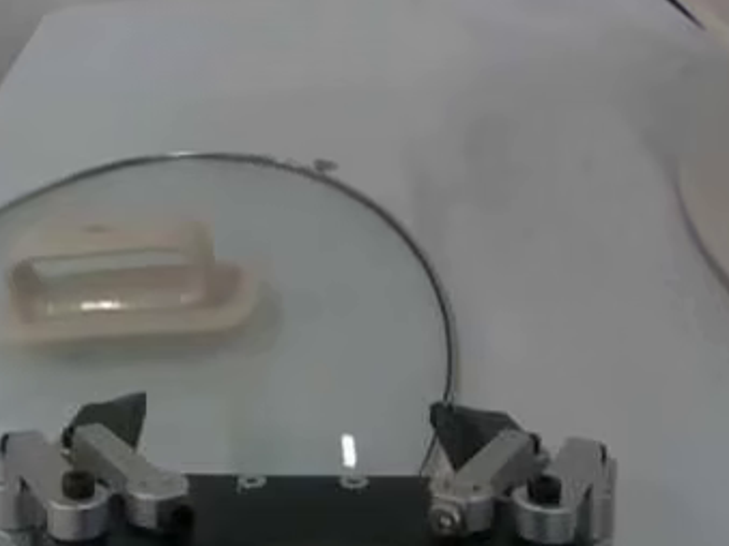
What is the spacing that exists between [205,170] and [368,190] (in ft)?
0.313

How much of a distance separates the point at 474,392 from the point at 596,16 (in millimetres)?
346

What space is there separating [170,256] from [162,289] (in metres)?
0.016

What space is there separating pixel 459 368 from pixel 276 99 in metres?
0.239

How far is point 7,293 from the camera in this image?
0.276m

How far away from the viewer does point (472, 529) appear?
0.493 ft

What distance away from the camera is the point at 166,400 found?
0.294 meters

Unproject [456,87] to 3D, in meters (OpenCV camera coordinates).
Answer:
(0.058, -0.120, 0.467)

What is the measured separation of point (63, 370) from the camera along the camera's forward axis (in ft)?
0.993

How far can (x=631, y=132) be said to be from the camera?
42.6cm

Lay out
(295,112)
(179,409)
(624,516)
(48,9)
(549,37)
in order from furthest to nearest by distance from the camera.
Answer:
(48,9) → (549,37) → (295,112) → (179,409) → (624,516)

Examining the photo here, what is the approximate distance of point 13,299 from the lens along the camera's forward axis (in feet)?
0.909

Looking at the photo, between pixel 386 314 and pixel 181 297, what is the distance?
9.4 cm

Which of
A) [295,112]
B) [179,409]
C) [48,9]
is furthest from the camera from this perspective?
[48,9]

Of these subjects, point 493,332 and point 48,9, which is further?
point 48,9

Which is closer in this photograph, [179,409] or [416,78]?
[179,409]

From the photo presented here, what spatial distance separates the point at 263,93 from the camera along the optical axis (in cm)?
47.0

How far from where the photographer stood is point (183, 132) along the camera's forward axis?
0.439 m

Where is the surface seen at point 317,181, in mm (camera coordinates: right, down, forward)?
(-27, -51, 393)

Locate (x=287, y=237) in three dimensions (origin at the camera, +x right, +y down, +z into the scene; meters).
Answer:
(-0.041, -0.018, 0.363)

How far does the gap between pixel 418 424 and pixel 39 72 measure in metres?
0.407

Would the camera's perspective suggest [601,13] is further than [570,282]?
Yes

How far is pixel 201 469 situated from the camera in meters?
0.273
